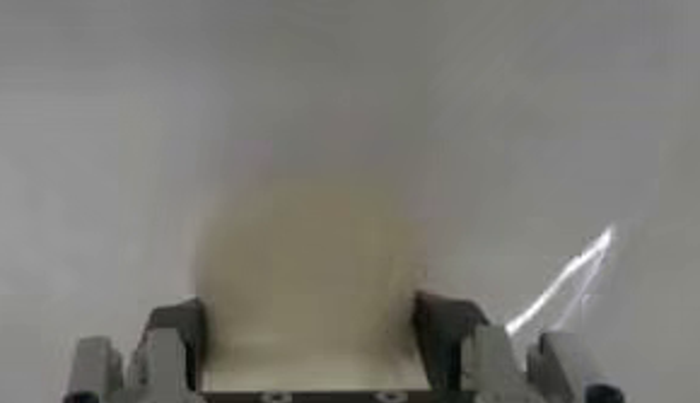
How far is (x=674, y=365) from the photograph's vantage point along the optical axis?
0.324m

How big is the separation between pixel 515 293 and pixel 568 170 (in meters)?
0.048

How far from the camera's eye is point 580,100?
284 mm

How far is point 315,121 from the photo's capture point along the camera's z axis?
260mm

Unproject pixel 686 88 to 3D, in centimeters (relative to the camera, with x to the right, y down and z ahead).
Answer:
(12.1, -4.2, 29.8)

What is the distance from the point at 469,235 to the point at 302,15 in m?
0.099

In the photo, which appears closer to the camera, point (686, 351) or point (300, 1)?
point (300, 1)

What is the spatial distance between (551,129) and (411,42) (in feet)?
0.199

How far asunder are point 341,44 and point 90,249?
0.352 ft

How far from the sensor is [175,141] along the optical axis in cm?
24.5

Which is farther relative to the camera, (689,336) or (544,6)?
(689,336)

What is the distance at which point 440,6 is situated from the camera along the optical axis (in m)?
0.261

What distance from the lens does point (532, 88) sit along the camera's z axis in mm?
278

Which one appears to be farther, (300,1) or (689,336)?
(689,336)

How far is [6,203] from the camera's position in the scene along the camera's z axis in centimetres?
23.3

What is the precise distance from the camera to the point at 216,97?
0.246 metres

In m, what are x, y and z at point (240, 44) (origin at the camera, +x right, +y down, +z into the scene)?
(-0.035, -0.049, 0.245)

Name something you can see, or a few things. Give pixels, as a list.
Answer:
- baozi (310, 252)
